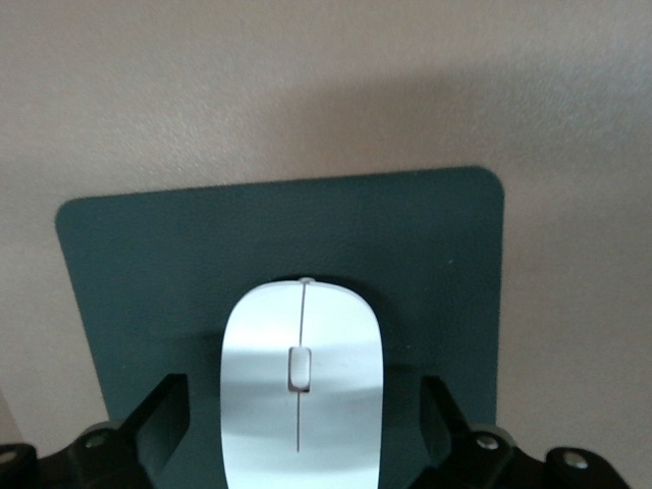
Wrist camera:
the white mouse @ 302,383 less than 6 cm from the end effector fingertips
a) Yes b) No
a

